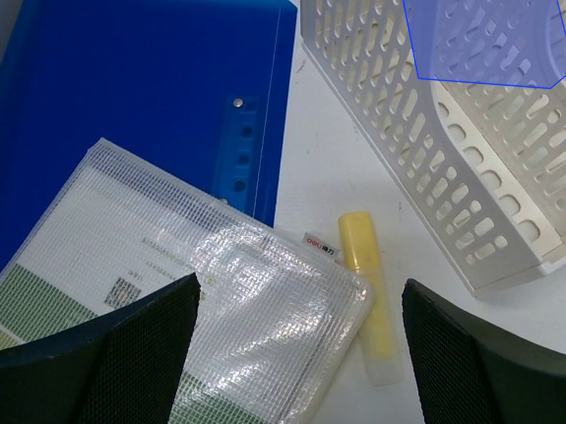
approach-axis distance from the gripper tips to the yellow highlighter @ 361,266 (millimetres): 72
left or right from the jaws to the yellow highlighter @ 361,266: right
